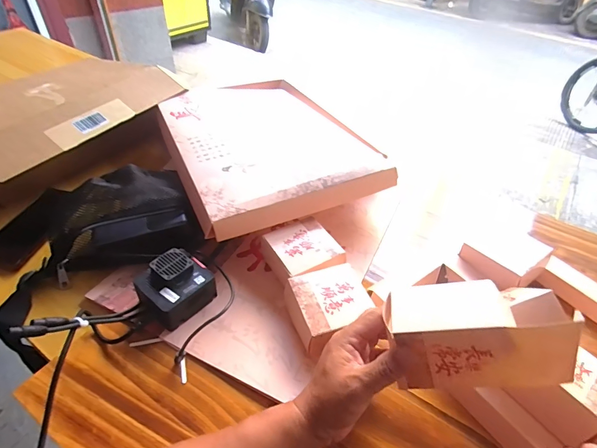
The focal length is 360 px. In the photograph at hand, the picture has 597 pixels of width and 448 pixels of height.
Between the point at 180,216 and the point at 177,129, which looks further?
the point at 177,129

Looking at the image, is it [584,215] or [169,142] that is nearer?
[169,142]

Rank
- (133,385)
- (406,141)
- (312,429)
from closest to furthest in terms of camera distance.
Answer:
(312,429)
(133,385)
(406,141)

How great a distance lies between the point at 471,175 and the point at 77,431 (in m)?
2.428

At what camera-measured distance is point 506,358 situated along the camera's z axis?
0.291 meters

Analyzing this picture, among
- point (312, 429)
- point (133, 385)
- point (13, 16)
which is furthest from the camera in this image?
point (13, 16)

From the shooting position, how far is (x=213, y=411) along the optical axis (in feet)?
1.285

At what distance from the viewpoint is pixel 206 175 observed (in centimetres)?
53.5

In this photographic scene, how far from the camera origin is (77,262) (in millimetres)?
509

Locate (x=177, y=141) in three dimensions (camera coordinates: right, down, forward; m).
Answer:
(-0.197, -0.135, 0.595)

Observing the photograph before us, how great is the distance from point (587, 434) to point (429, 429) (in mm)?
143

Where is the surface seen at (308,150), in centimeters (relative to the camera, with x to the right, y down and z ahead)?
(1.7, -12.1, 59.9)

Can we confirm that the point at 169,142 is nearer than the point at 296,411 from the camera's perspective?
No

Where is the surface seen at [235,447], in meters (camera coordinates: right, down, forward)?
(-0.053, 0.187, 0.305)

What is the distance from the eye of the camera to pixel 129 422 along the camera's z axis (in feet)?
1.241

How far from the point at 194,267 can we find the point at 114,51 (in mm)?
2286

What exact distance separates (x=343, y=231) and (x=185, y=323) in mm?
280

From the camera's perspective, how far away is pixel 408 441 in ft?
1.247

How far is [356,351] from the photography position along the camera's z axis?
338mm

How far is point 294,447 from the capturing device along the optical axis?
31.1cm

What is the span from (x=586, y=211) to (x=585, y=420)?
7.226 ft

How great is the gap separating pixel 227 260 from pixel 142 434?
242mm

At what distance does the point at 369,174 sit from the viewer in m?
0.554
